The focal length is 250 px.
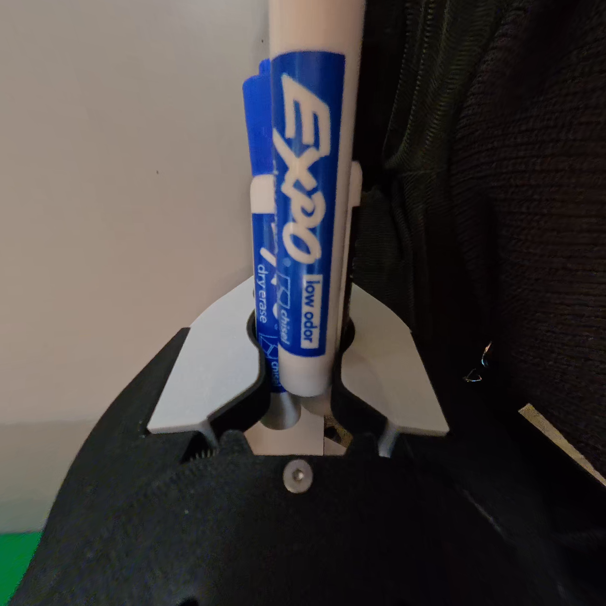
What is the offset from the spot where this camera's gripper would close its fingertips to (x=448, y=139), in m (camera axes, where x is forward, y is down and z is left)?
(0.036, -0.107, -0.105)

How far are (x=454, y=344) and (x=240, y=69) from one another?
24.6 cm

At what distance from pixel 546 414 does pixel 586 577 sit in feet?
0.278

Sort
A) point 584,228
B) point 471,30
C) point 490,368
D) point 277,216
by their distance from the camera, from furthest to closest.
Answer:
point 490,368 → point 471,30 → point 584,228 → point 277,216

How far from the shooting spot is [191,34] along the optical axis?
0.375 feet

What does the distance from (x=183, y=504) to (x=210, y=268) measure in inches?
4.52

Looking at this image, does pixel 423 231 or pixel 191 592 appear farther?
pixel 423 231

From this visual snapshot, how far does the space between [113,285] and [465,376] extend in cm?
28.5

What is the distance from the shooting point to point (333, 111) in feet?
0.154

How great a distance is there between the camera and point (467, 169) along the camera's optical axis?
0.169 metres

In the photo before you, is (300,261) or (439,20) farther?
(439,20)

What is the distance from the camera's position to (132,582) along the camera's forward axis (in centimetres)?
3.8

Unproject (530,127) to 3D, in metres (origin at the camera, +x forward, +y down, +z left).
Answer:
(0.134, -0.092, -0.120)

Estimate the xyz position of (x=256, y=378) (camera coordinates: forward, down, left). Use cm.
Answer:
(7.4, 2.2, 1.3)

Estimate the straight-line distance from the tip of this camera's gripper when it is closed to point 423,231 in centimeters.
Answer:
12.6

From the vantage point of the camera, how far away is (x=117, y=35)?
0.112 m

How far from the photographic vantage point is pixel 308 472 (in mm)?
51

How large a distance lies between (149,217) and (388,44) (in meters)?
0.191

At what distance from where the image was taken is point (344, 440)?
0.194m

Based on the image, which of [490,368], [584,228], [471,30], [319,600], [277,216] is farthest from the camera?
[490,368]

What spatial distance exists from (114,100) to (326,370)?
15.5cm

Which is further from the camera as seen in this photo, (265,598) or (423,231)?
(423,231)

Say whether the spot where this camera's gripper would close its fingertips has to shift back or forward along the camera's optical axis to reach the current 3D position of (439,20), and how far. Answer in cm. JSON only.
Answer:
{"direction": "forward", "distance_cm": 1.9}

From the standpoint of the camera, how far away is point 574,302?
0.128m

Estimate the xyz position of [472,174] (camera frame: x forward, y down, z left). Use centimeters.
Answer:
(16.7, -8.4, -11.1)

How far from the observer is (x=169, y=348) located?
0.086m

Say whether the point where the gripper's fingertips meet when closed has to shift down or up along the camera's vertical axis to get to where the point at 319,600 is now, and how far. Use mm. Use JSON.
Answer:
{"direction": "down", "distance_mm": 52}
